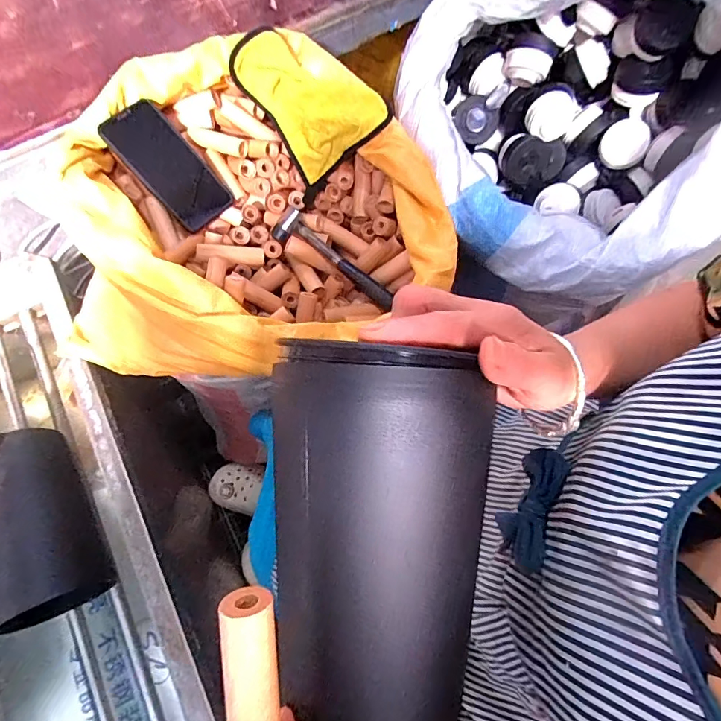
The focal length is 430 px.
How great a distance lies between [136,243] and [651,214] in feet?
2.03

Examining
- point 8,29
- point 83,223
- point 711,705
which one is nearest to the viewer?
point 711,705

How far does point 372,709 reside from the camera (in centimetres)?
23.8

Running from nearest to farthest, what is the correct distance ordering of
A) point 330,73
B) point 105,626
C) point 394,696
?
point 394,696, point 330,73, point 105,626

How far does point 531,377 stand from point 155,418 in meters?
0.93

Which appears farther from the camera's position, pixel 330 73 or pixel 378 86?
pixel 378 86

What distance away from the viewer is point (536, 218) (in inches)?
21.60

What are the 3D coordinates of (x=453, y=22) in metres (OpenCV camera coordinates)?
(0.121, -0.440, 0.566)

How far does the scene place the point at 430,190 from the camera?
51.8cm

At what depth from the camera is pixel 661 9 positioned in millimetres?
580

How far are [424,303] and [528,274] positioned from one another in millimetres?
375

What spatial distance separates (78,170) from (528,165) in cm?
65.8

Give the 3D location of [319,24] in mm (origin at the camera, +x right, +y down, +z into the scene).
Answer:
(-58, -474, 613)

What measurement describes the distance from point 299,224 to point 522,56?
0.42 m

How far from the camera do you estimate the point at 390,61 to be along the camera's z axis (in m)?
1.03

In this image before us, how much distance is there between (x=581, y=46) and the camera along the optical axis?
26.13 inches

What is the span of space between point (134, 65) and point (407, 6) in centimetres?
40.1

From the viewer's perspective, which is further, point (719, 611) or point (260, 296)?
point (260, 296)

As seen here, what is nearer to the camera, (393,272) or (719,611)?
(719,611)

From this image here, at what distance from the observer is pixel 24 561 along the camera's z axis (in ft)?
1.82

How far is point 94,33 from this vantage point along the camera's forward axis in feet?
1.98

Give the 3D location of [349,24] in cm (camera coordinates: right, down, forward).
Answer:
(-1.6, -48.7, 63.1)

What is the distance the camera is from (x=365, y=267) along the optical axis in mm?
556
